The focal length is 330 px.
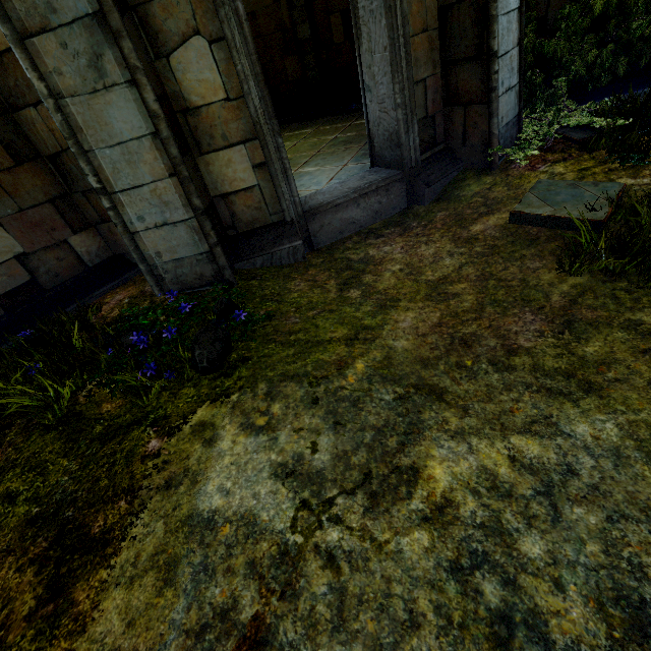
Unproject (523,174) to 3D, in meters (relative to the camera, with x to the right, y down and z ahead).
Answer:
(2.57, -1.96, 4.23)

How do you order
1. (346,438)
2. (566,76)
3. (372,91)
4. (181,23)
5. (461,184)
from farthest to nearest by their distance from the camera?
1. (566,76)
2. (461,184)
3. (372,91)
4. (181,23)
5. (346,438)

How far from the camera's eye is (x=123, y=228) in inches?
135

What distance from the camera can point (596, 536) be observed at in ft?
4.94

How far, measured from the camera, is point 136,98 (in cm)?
283

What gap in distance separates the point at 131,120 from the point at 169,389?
2417 mm

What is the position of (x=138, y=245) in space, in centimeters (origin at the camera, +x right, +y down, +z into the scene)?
(-205, -88, 357)

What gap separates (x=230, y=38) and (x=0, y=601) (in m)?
4.54

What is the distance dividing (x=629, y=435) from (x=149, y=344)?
12.0 ft

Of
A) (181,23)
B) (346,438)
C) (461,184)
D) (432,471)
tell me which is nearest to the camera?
(432,471)

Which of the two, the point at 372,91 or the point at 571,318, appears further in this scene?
the point at 372,91

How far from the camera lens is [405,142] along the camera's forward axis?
438 centimetres

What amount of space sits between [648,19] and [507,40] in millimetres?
2904

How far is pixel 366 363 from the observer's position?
256 centimetres

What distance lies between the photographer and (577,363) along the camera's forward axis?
2240 mm

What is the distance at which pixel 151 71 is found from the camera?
3098 mm

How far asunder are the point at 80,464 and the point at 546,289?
156 inches

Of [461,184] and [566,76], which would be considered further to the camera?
[566,76]

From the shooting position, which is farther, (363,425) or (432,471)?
(363,425)

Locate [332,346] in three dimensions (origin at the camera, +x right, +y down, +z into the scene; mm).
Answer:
(56, 178, 2773)

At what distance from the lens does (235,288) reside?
3.54m

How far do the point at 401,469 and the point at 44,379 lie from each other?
2838mm

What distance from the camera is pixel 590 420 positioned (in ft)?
6.32
